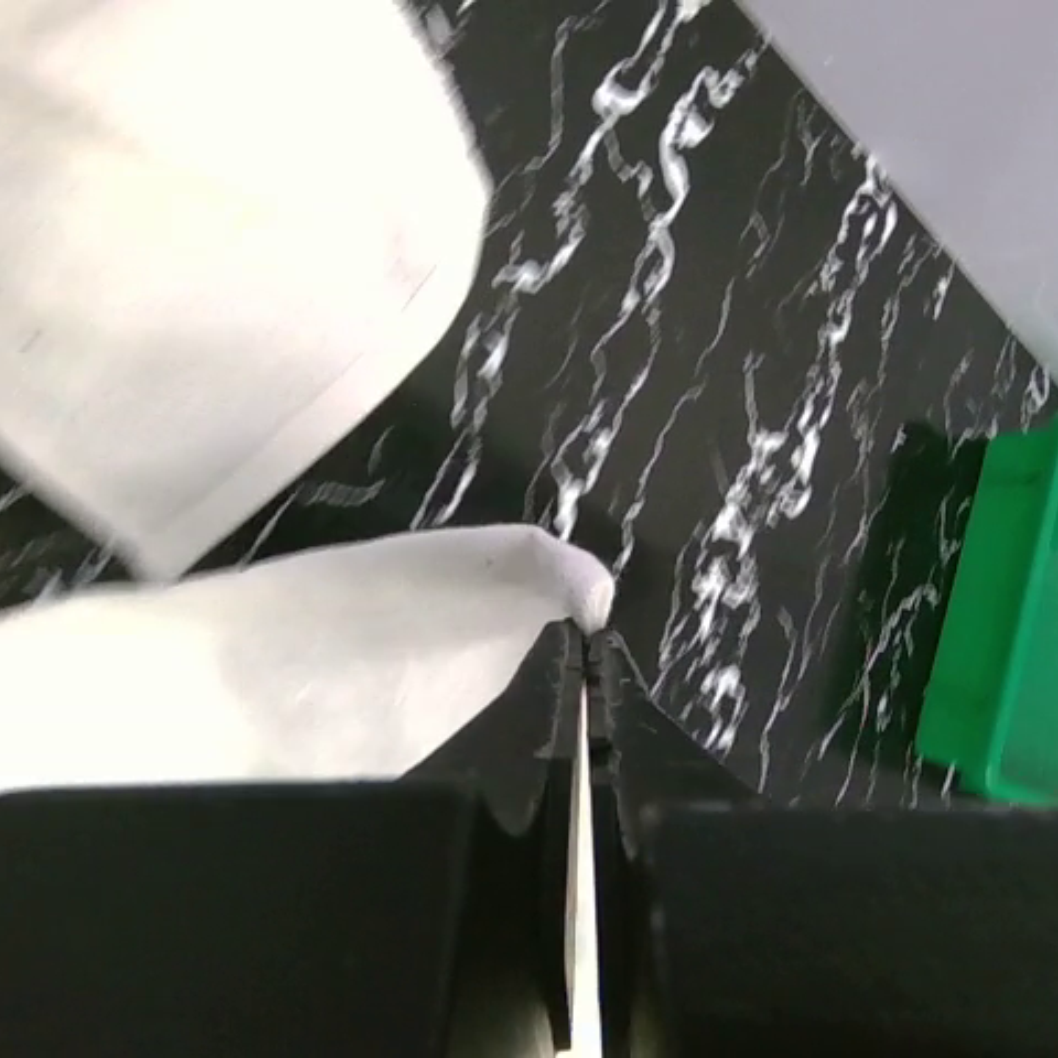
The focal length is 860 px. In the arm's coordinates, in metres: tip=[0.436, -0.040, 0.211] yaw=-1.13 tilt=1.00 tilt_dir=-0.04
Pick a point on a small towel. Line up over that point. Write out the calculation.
Small towel: pixel (333, 662)
Where the gripper would land: (268, 577)
Gap right in the image ≈ 0.005 m
Gap up in the image ≈ -0.024 m
Image right, in the arm's axes = (cos(yaw), sin(yaw)) = (cos(-1.13), sin(-1.13)) = (0.427, -0.904)
Image up, in the arm's axes = (-sin(yaw), cos(yaw)) = (0.904, 0.427)
Move = gap right × image right + gap up × image up = 0.005 × (0.427, -0.904) + (-0.024) × (0.904, 0.427) = (-0.020, -0.015) m
Target = tip + move = (0.436, -0.040) + (-0.020, -0.015) = (0.416, -0.055) m
Distance to move = √((-0.020)² + (-0.015)²) = 0.025 m
Lined up to begin with (within 0.02 m)? 0.025 ≥ 0.02, so no
